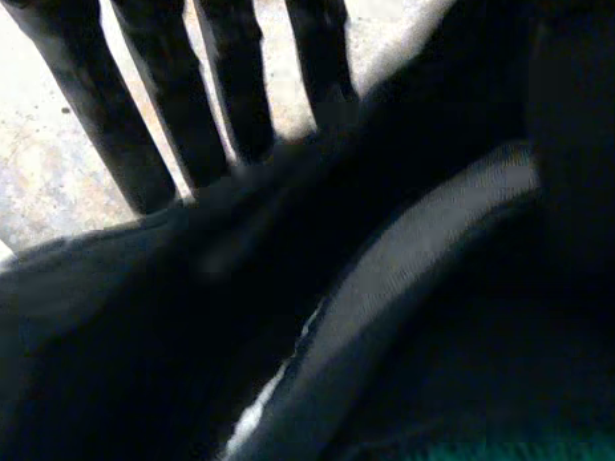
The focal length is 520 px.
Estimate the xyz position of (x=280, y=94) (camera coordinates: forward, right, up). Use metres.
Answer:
(0.447, -0.022, 0.114)

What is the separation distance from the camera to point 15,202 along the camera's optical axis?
0.465 meters

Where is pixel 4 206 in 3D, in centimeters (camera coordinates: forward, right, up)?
(46.6, -26.9, 2.1)

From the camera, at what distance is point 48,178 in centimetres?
46.4

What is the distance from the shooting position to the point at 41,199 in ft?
1.518

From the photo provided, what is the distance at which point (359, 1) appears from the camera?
447 millimetres

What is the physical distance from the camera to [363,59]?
443 mm

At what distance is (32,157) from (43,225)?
0.061 m

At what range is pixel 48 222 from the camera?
46.0 centimetres

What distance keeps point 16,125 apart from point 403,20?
350 millimetres

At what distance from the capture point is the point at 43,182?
46.4cm

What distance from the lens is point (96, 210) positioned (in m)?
0.457

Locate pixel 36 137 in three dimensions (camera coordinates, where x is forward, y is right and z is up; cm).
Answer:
(46.8, -24.0, 8.2)

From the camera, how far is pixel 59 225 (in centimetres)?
45.9
